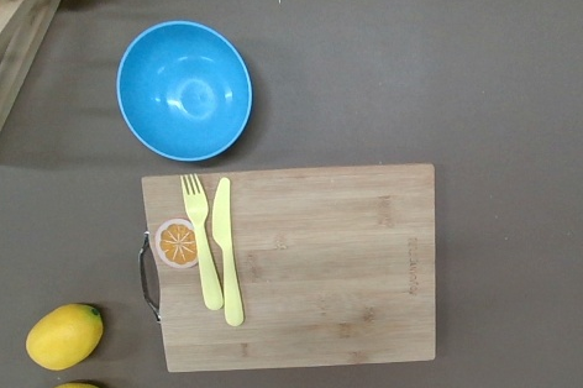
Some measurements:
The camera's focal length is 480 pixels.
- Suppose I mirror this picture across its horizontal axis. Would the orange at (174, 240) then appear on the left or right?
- Left.
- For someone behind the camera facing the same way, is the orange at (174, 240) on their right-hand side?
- No.
